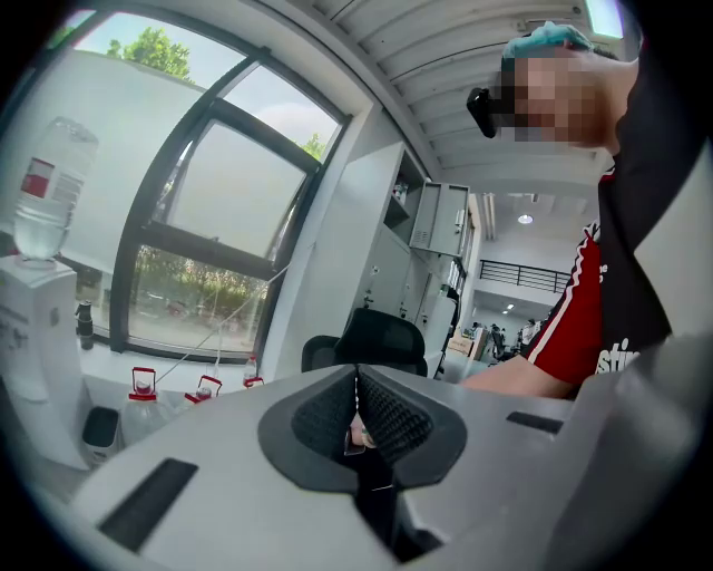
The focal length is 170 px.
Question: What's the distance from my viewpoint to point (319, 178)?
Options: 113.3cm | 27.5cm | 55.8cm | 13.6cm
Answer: 113.3cm

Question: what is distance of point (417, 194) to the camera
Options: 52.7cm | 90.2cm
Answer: 90.2cm

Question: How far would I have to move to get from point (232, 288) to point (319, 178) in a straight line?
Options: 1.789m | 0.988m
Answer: 0.988m

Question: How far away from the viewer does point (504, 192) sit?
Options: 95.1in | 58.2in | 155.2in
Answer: 58.2in

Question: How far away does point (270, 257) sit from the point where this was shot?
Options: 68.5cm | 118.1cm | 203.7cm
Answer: 118.1cm

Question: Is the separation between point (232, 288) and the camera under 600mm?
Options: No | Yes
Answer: No

